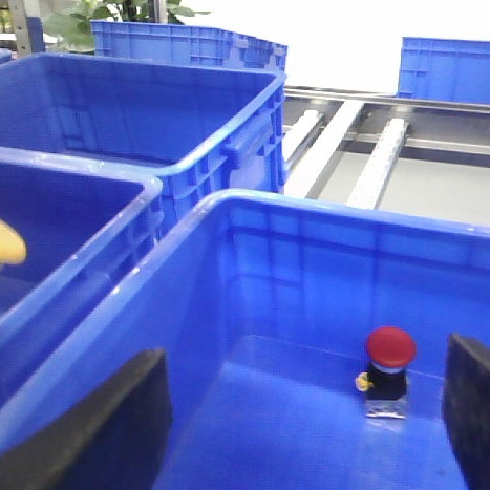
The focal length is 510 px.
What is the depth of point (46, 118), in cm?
81.0
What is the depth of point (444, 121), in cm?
93.1
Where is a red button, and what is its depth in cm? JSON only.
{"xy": [390, 345], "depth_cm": 38.8}
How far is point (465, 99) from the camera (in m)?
1.15
